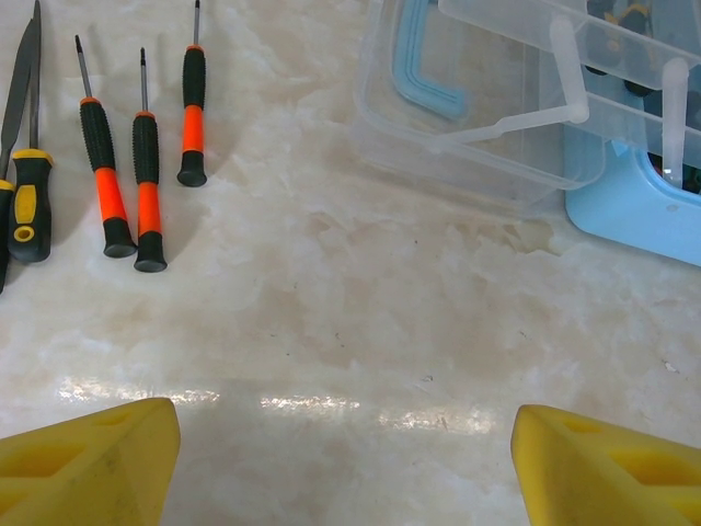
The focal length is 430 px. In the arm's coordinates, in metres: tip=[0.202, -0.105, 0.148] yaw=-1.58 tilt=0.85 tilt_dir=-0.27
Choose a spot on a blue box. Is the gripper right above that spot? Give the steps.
Blue box: at (636, 215)
Where the gripper would land: (270, 425)
Gap right in the picture ≈ 0.215 m
Gap up in the picture ≈ 0.123 m
Picture right, in the arm's axes = (cos(yaw), sin(yaw)) = (cos(-1.58), sin(-1.58)) = (-0.009, -1.000)
Picture up, in the arm's axes = (-sin(yaw), cos(yaw)) = (1.000, -0.009)
Move = gap right × picture right + gap up × picture up = 0.215 × (-0.009, -1.000) + 0.123 × (1.000, -0.009) = (0.121, -0.216) m
New position = tip + move = (0.202, -0.105) + (0.121, -0.216) = (0.323, -0.321) m
Length of the move = √(0.121² + (-0.216)²) = 0.248 m
Lined up (within 0.02 m)? 0.248 ≥ 0.02, so no
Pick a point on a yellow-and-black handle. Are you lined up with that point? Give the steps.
Yellow-and-black handle: at (31, 202)
Where the gripper would land: (270, 425)
Gap right in the picture ≈ -0.125 m
Gap up in the picture ≈ 0.102 m
Picture right, in the arm's axes = (cos(yaw), sin(yaw)) = (cos(-1.58), sin(-1.58)) = (-0.009, -1.000)
Picture up, in the arm's axes = (-sin(yaw), cos(yaw)) = (1.000, -0.009)
Move = gap right × picture right + gap up × picture up = -0.125 × (-0.009, -1.000) + 0.102 × (1.000, -0.009) = (0.103, 0.124) m
New position = tip + move = (0.202, -0.105) + (0.103, 0.124) = (0.305, 0.019) m
Length of the move = √(0.103² + 0.124²) = 0.161 m
Lined up (within 0.02 m)? 0.161 ≥ 0.02, so no
